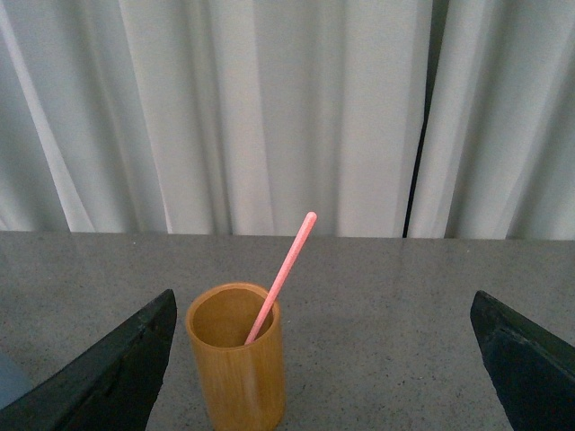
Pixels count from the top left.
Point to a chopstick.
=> column 282, row 269
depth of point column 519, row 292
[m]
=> 0.520 m
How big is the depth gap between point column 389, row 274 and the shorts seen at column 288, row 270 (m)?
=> I don't see the shorts anywhere in the frame.
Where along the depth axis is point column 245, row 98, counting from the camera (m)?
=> 0.526 m
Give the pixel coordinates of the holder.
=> column 235, row 377
